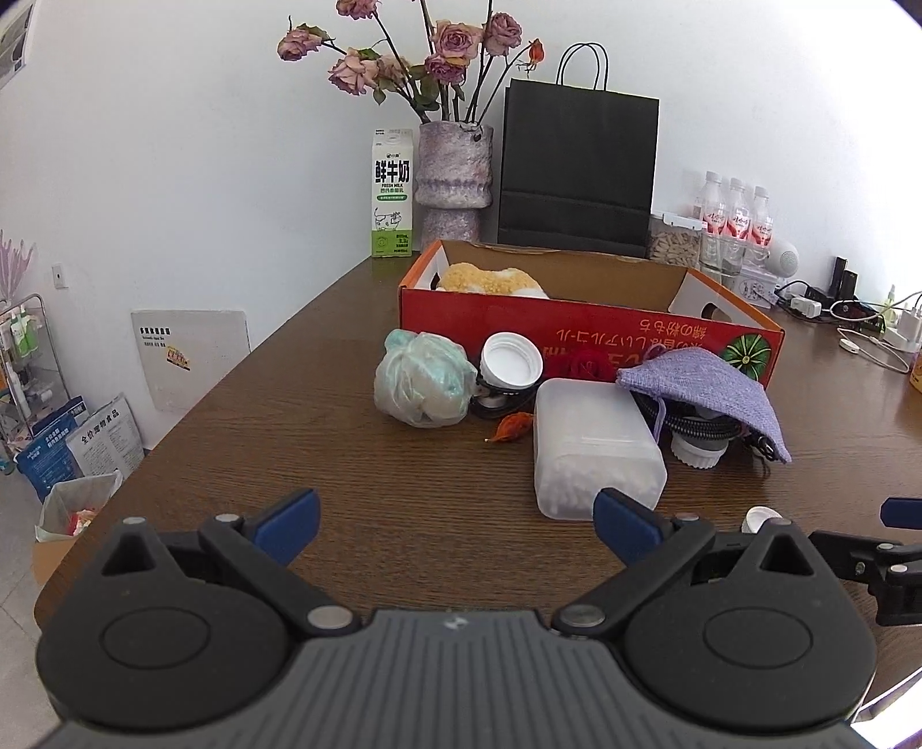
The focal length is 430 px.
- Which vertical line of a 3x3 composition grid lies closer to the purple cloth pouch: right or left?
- Right
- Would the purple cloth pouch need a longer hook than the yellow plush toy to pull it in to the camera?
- No
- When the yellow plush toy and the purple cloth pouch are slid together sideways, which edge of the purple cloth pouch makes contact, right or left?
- Left
